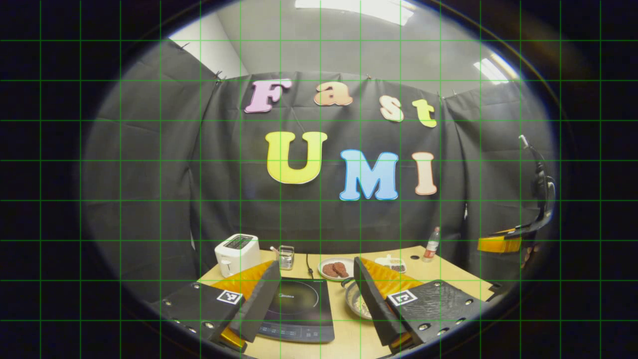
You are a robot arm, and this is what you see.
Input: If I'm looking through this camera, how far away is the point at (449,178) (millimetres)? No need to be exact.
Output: 901
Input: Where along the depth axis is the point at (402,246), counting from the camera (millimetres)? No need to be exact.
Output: 877
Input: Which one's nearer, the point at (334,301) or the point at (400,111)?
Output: point at (334,301)
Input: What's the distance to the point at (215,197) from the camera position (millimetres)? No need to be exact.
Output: 772
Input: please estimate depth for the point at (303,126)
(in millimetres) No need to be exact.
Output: 866
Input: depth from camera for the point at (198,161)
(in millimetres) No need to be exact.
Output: 751
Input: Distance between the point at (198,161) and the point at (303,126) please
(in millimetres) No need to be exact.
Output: 676
